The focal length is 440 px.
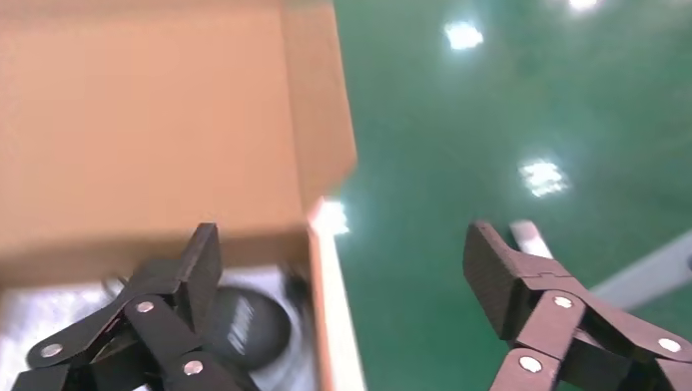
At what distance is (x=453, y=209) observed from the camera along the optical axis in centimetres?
115.9

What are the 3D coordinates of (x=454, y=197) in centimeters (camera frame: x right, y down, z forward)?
(28.6, 0.8, 117.5)

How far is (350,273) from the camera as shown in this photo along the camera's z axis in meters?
1.061

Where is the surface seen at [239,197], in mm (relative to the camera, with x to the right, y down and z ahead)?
(-64, 2, 256)

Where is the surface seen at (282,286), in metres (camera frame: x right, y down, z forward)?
(-0.042, 0.060, 0.282)

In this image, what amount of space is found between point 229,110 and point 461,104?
1142mm

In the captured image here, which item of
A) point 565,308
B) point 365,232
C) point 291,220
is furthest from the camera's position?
point 365,232

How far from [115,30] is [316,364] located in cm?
26.8

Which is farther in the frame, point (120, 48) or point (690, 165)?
point (690, 165)

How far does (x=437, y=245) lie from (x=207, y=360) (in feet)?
3.476

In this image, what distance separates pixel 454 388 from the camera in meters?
0.948

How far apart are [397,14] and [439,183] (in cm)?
61.8

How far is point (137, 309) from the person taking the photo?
3.87 inches

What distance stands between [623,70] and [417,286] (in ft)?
3.270

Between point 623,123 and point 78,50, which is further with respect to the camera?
point 623,123

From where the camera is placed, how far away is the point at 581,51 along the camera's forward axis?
4.757ft

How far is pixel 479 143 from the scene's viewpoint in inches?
49.74

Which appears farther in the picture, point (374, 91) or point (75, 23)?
point (374, 91)

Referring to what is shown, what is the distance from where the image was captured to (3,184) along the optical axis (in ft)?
0.823

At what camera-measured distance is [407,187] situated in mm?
1182

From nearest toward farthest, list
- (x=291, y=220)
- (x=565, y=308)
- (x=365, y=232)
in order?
(x=565, y=308) → (x=291, y=220) → (x=365, y=232)

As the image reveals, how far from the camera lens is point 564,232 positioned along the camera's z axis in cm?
114.8

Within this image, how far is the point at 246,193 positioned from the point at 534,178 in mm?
1125
